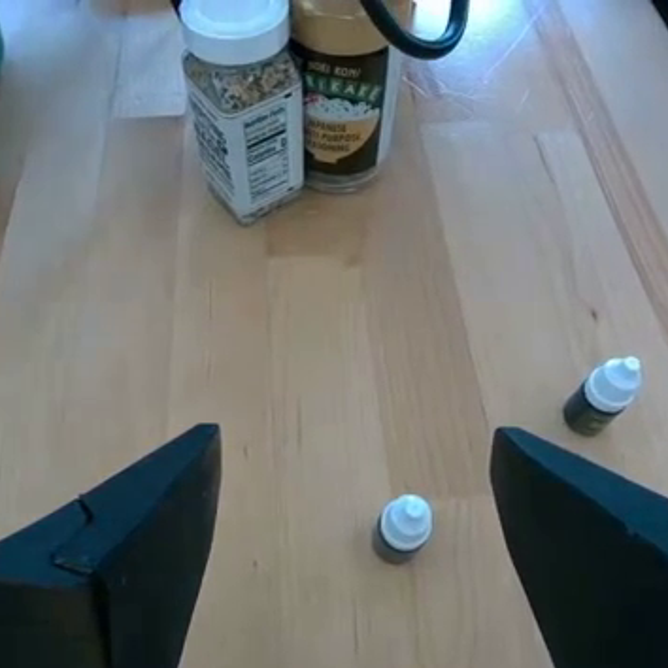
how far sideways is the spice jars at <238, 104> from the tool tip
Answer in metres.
left 0.037 m
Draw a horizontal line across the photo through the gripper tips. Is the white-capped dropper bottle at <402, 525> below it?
yes
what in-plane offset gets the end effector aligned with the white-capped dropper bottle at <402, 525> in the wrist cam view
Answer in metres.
right 0.026 m, down 0.076 m
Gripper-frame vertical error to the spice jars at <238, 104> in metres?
up 0.063 m
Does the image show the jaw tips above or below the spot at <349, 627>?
above
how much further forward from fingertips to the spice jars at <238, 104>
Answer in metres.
0.187 m
